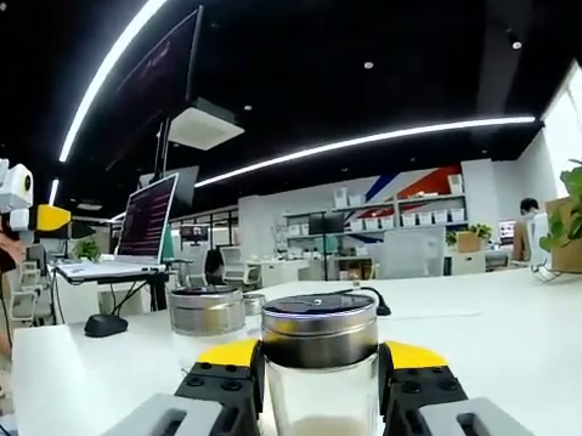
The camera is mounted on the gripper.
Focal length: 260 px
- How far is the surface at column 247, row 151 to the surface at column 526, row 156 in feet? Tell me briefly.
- Roughly 17.1 feet.
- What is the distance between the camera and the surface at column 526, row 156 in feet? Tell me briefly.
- About 10.3 feet from the camera.
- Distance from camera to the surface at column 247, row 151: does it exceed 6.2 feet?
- Yes
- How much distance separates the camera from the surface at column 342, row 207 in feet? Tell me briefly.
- The surface at column 342, row 207 sits about 18.0 feet away.
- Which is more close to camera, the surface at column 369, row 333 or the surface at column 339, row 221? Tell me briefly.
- The surface at column 369, row 333, it seems.
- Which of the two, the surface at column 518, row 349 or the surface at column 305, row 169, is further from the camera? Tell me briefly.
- I think the surface at column 305, row 169.
